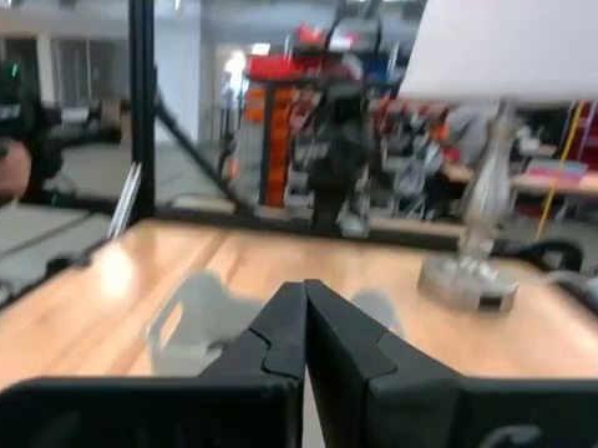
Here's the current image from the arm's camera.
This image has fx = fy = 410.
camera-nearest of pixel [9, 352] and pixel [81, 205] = pixel [9, 352]
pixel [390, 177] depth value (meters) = 2.279
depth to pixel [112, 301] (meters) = 0.466
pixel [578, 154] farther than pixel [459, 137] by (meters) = 1.399
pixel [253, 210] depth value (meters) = 0.770
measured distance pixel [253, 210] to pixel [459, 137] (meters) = 1.944
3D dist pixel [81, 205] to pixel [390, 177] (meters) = 1.777
